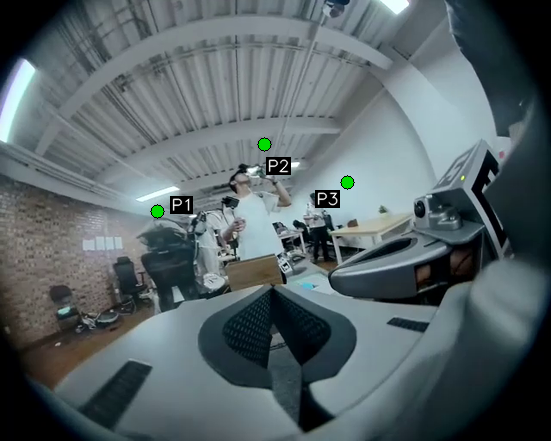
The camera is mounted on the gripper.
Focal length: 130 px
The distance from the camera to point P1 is 3.6 meters.
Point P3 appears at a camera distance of 2.8 meters.
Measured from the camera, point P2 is 2.9 meters away.
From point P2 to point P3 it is 2.2 meters.
